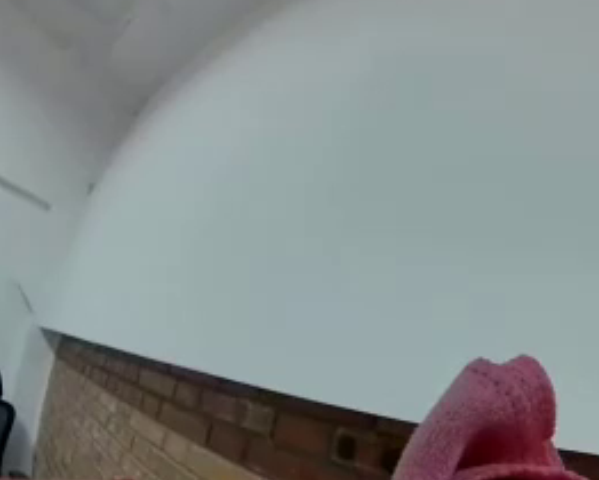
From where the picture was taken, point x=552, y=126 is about 30.4 cm away.
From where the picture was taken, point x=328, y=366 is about 32.9 cm away.
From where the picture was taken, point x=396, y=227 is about 36.7 cm away.
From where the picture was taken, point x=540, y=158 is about 29.3 cm away.
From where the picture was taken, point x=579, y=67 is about 32.4 cm away.
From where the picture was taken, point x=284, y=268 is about 46.1 cm away.
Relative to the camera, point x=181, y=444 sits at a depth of 67.4 cm.
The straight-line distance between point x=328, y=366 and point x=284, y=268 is 16.4 cm.
